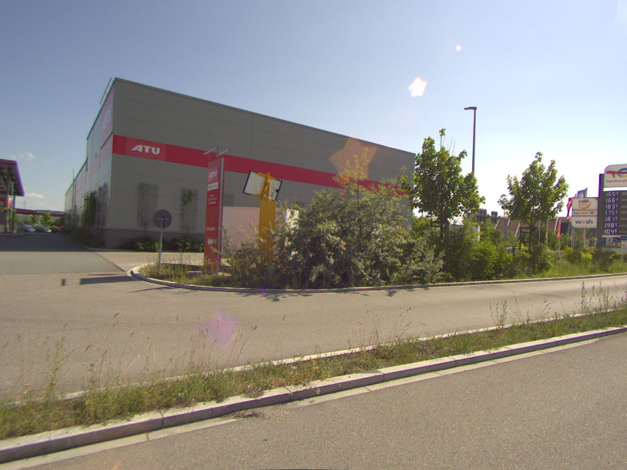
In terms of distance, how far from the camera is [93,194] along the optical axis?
27347mm

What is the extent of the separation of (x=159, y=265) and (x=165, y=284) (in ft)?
11.7

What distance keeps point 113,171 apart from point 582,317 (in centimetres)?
2200

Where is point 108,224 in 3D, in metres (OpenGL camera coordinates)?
(-11.45, 0.56, -21.18)

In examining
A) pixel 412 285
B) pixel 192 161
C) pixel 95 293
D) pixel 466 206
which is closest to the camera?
pixel 95 293

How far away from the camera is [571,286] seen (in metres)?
12.6

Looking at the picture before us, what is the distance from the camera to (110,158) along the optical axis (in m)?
21.2

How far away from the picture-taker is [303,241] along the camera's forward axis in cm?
1097

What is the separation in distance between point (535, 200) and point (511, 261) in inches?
196

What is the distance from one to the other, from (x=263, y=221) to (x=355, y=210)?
2772mm

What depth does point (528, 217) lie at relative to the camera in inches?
764

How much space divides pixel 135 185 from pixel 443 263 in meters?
17.3

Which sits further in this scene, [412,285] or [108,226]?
[108,226]

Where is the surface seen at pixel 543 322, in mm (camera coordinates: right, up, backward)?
(3985, -1471, -6821)

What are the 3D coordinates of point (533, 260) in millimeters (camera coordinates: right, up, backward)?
(9452, -1068, -16902)

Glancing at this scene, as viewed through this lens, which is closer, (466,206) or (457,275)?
(457,275)

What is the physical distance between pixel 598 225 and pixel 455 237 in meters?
17.2

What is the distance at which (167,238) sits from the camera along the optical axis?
23.1m

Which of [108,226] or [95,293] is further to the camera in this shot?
[108,226]

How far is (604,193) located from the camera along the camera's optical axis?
24.9m

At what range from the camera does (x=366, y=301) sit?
8.48m

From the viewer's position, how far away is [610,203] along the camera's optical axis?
24.7 meters

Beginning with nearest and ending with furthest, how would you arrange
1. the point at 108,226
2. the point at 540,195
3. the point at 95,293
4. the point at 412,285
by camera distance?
1. the point at 95,293
2. the point at 412,285
3. the point at 540,195
4. the point at 108,226
